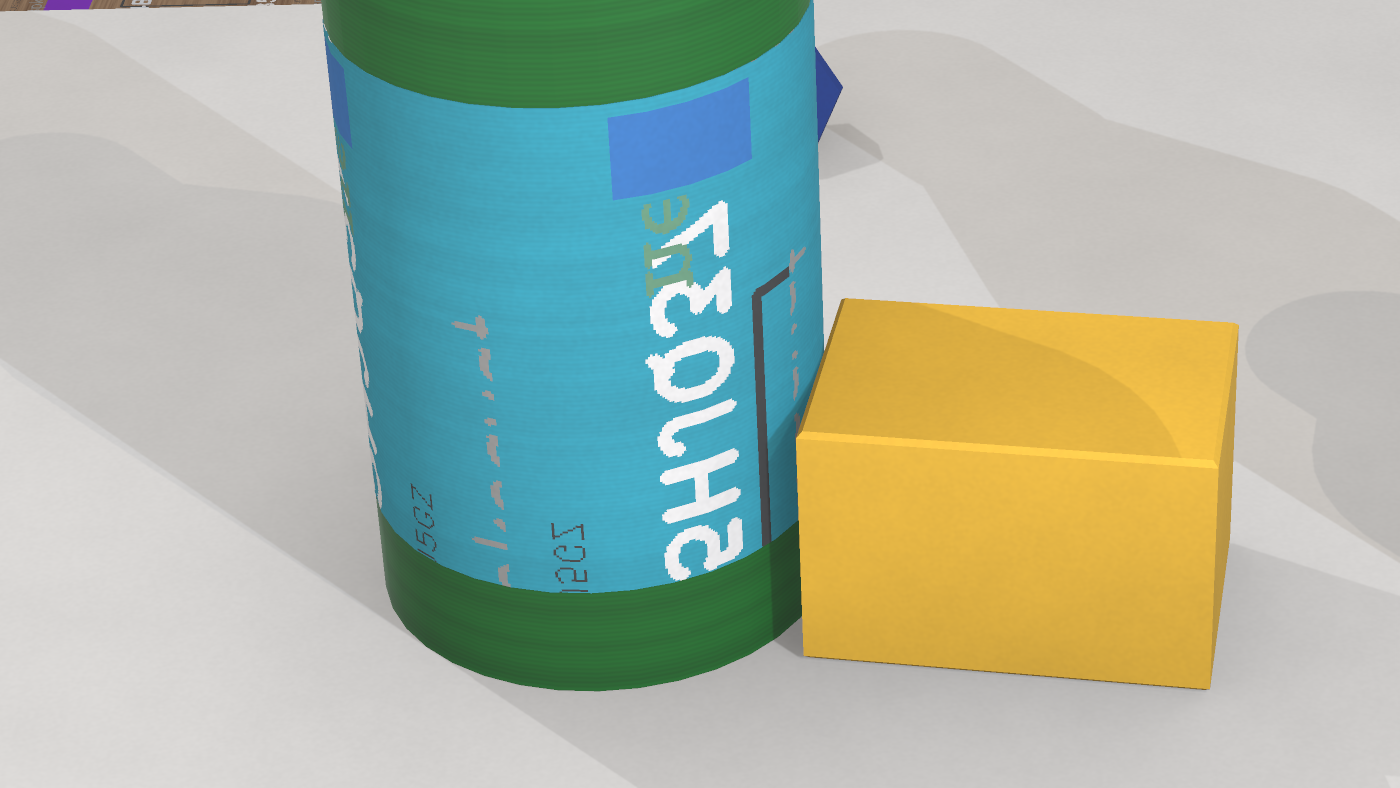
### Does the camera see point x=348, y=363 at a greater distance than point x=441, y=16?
yes

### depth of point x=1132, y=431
428 mm

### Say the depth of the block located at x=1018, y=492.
429 mm

